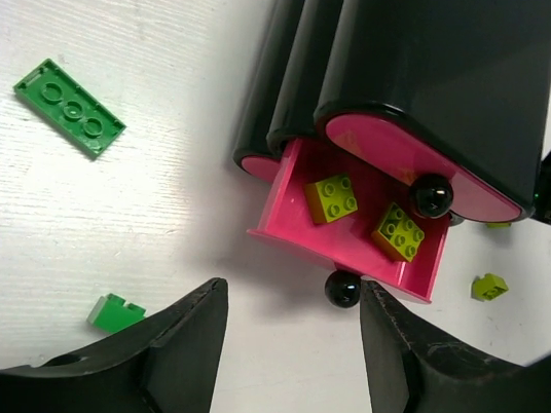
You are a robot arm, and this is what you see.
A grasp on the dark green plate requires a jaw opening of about 3 centimeters.
